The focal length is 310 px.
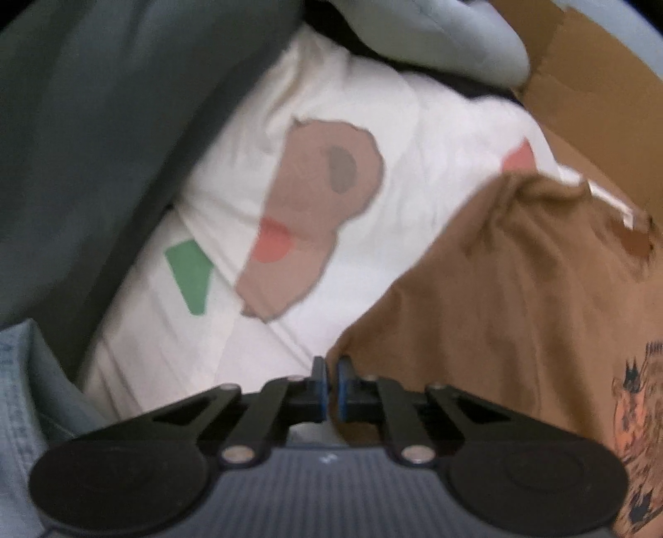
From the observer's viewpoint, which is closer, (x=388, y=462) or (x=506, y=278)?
(x=388, y=462)

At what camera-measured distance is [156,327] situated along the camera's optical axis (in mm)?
192

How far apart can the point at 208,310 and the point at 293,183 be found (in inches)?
4.09

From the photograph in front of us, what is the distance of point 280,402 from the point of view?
8.4 cm

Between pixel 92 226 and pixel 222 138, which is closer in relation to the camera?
pixel 92 226

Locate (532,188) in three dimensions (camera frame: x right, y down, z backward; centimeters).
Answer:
(17.4, -8.6, -20.7)

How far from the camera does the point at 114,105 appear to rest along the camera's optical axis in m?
0.111

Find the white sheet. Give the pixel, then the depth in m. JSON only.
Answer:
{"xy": [352, 123], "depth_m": 0.199}

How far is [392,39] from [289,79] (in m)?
0.089

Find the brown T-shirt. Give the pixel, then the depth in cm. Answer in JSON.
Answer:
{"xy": [497, 289], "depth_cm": 18.8}

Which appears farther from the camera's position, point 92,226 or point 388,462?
point 92,226

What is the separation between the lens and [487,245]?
0.199m

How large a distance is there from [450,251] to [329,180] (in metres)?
0.094

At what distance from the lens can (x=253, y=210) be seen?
0.205 m

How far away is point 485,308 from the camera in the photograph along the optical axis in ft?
0.601

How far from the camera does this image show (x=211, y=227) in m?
0.208

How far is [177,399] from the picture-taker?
0.178m

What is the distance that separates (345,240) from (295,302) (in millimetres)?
53

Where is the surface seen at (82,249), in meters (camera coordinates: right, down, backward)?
(-0.146, -0.025, -0.139)
